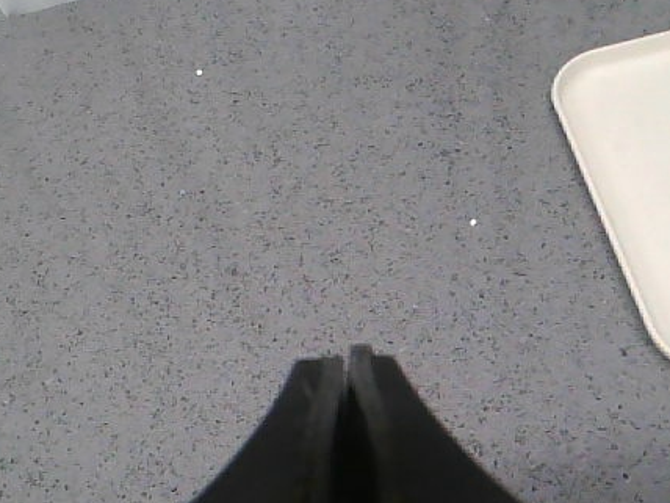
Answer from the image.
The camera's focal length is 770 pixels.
closer: the point at 187,459 or the point at 509,28: the point at 187,459
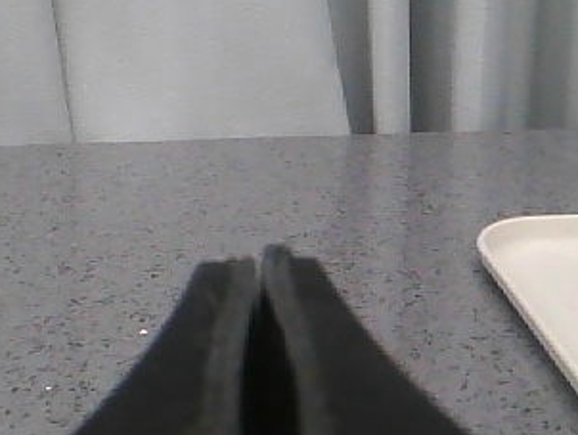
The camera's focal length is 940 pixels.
closer: the point at 198,89 or the point at 155,372: the point at 155,372
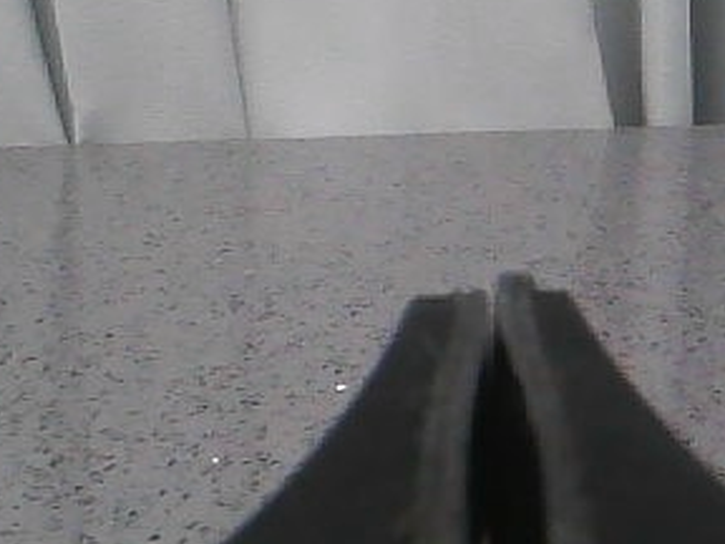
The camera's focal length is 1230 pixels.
closer: the point at 414,18 or the point at 547,525: the point at 547,525
